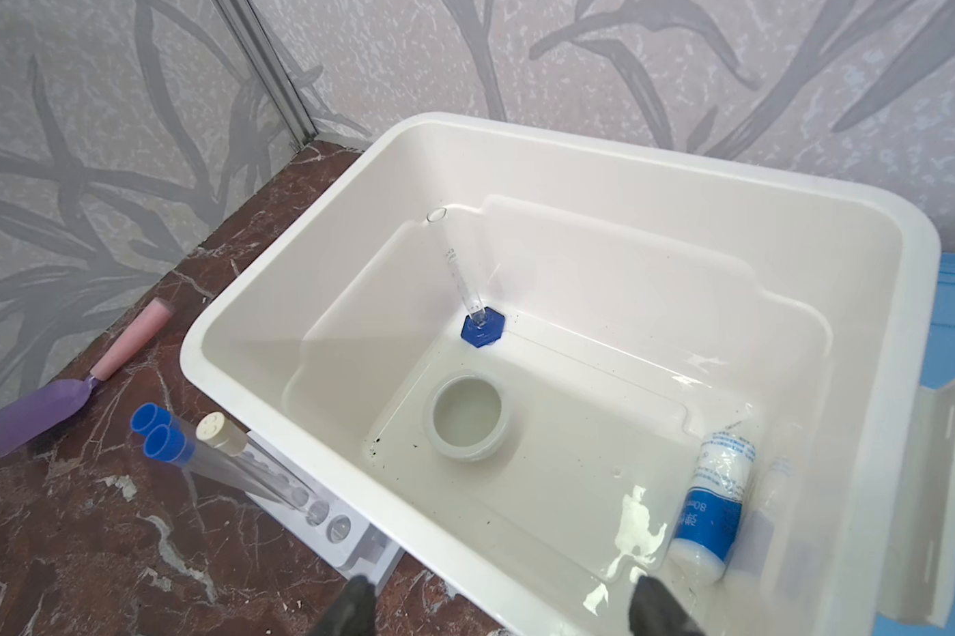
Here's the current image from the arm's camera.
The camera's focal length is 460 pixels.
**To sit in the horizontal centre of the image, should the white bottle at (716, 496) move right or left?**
left

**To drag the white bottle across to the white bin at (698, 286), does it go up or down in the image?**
up

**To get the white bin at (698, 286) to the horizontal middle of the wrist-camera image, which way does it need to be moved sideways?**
left

